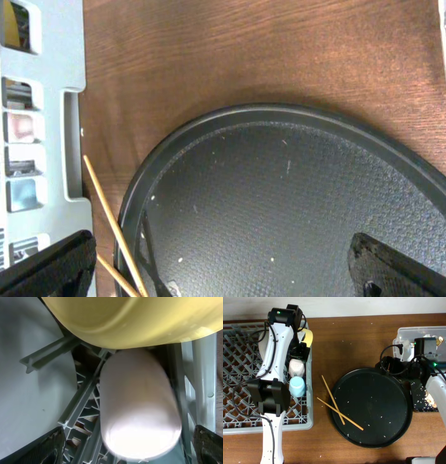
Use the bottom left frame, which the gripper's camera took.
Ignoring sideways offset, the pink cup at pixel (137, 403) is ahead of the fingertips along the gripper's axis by 1.3 cm.
